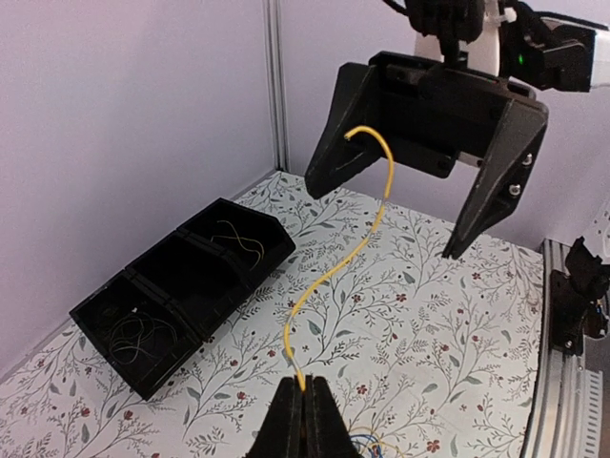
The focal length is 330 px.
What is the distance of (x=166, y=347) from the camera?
44.1 centimetres

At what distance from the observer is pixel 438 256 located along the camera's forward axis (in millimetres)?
588

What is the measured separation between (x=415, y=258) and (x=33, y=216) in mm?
675

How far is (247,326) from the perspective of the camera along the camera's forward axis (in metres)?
0.481

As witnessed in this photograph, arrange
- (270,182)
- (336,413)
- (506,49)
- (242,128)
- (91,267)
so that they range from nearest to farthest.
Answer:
1. (336,413)
2. (506,49)
3. (91,267)
4. (242,128)
5. (270,182)

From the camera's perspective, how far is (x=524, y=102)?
12.4 cm

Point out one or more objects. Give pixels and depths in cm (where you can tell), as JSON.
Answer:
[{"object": "thick yellow cable", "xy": [345, 257]}, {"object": "bin", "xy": [177, 329], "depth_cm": 42.2}]

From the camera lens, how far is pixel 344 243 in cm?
63.2

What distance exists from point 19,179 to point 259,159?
602 millimetres

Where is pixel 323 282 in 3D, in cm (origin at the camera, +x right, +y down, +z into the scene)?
(3.7, 9.9, 55.0)

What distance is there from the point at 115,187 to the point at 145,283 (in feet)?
0.669

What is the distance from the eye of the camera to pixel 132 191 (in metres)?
0.563

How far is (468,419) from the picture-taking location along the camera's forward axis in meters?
0.334

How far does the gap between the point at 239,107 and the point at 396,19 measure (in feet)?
1.343

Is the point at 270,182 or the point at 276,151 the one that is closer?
the point at 270,182

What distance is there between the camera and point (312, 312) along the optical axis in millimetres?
500

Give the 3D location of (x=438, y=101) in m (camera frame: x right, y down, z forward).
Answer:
(0.074, -0.066, 0.156)

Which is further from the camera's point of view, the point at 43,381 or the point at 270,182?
the point at 270,182
